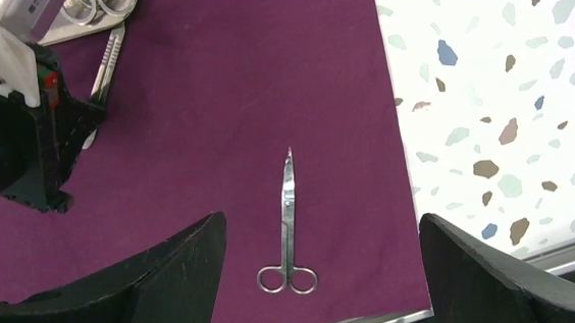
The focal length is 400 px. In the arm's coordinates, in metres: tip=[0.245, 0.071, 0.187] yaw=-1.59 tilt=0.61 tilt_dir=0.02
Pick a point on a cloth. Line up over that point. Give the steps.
Cloth: at (253, 57)
Spot straight below the gripper: (330, 140)
Gap right in the picture ≈ -0.057 m
Gap up in the picture ≈ 0.064 m
Picture right, in the arm's axes = (cos(yaw), sin(yaw)) = (cos(-1.59), sin(-1.59)) = (-0.019, -1.000)
Picture up, in the arm's axes = (-sin(yaw), cos(yaw)) = (1.000, -0.019)
Move = gap right * picture right + gap up * picture up = -0.057 * (-0.019, -1.000) + 0.064 * (1.000, -0.019) = (0.065, 0.056) m
Target = tip + move = (0.245, 0.071) + (0.065, 0.056) = (0.310, 0.127) m
Length of the move = sqrt(0.065^2 + 0.056^2) = 0.086 m
Lined up to begin with (within 0.02 m)? 0.086 >= 0.02, so no
